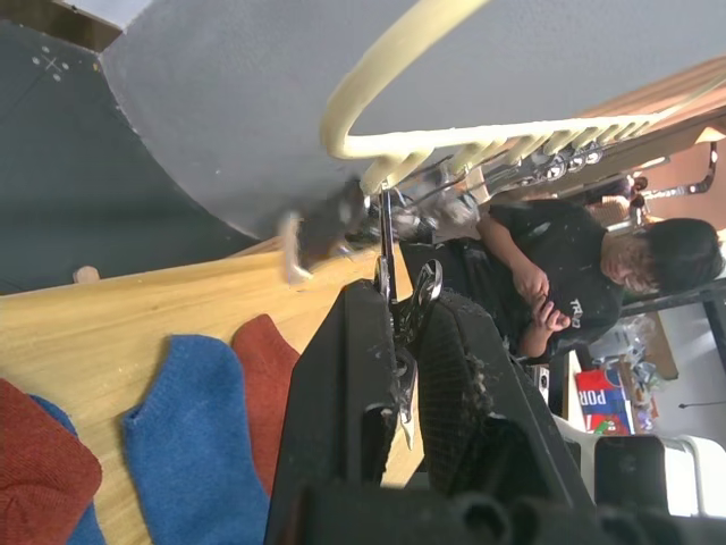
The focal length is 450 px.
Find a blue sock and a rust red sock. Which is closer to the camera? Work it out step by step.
Blue sock: pixel (202, 496), depth ≈ 27.1 cm
Rust red sock: pixel (266, 354), depth ≈ 34.8 cm
Compare the depths: 27.1 < 34.8
Closer: blue sock
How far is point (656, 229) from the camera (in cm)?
96.2
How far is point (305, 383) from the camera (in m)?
0.067
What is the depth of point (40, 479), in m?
0.210
